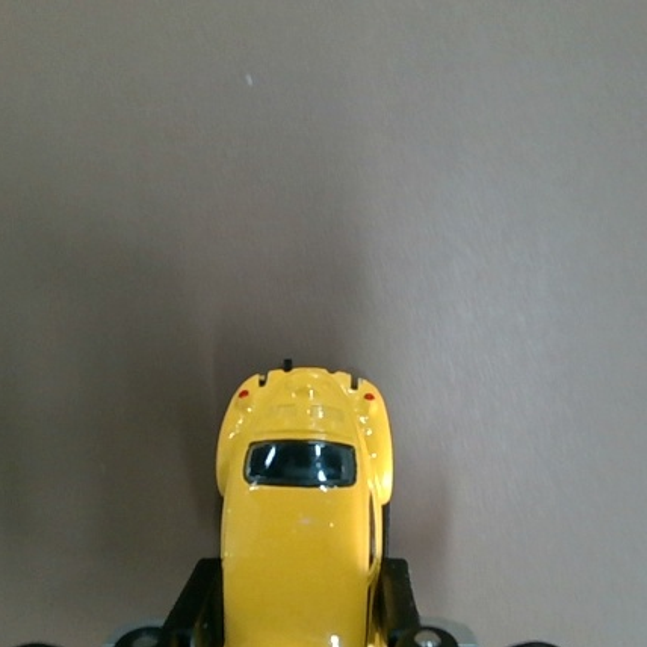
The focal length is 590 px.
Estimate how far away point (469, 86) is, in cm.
15.9
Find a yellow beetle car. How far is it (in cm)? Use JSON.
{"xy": [304, 460], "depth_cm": 12.9}
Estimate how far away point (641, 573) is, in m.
0.170
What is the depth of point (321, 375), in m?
0.141
